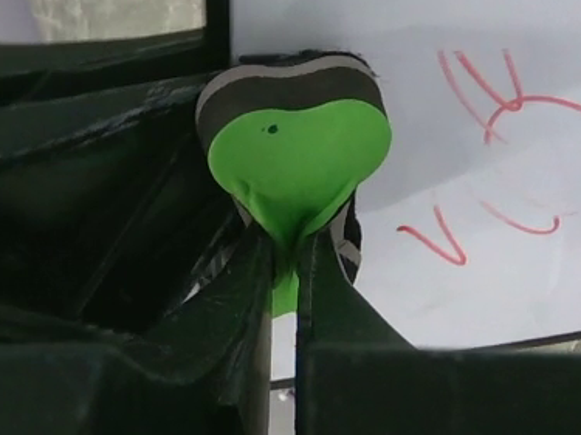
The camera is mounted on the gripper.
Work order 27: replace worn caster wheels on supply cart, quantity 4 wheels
So is the point at <175, 288> further from the camera than 4in, would you say?
yes
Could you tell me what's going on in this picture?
A dark gripper is pinching a soft green and black object over a white surface with red marker-like strokes on it, next to some shiny black material.
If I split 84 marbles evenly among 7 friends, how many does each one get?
Each friend gets 12 marbles.
Looking at this photo, what's the depth of the point at <385, 387>? Reply in plain English.
The point at <385, 387> sits about 1.3in away.
The point at <14, 421> from the point near <298, 154>, distance? Reply in plain English.
Looks like 3.5in.
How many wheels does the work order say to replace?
The work order calls for 4 wheels.
Find the depth of the point near <298, 154>. Reply in plain English.
Close to 4.6in.
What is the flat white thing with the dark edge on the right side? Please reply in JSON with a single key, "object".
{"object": "whiteboard"}
